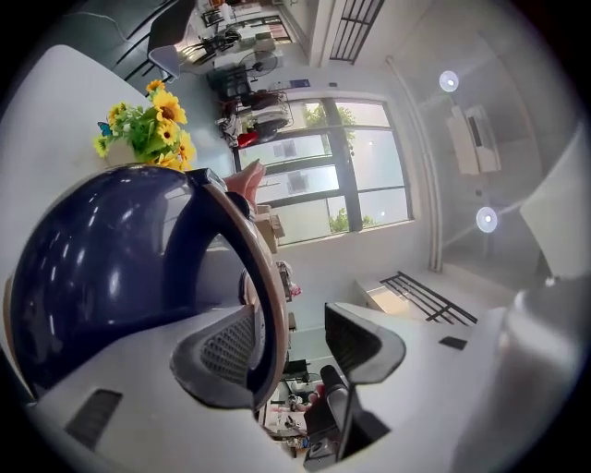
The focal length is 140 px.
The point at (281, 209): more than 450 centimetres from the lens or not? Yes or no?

no

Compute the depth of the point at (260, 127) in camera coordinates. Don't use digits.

two hundred thirty-five centimetres

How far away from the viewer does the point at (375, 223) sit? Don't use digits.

three hundred twenty-five centimetres

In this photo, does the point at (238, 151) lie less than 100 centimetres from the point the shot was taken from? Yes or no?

no

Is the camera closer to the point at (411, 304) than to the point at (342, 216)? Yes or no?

yes

